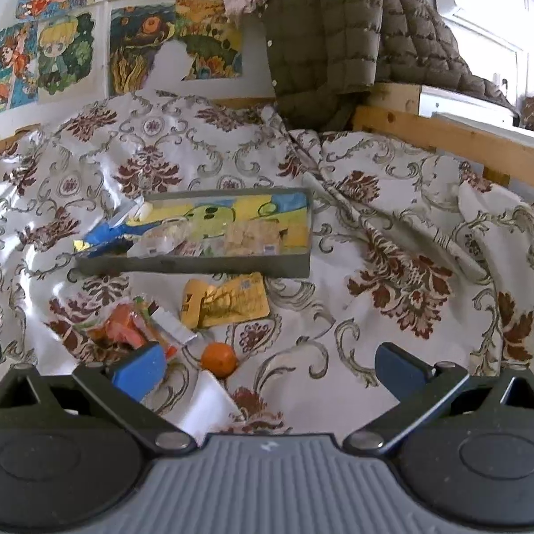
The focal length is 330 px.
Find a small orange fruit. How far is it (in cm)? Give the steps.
Pixel: (219, 358)
Endpoints: (204, 348), (235, 370)
Size in the image = √((235 - 204)² + (370 - 348)²) = 38 px
Physical size ≈ 3.4 cm
Distance = focal length × physical size / size in the image = 330 × 3.4 / 38 = 29.5 cm
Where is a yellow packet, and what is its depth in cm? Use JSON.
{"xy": [226, 300], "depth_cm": 37.2}
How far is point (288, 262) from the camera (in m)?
0.396
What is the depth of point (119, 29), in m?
0.907
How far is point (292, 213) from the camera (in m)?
0.565
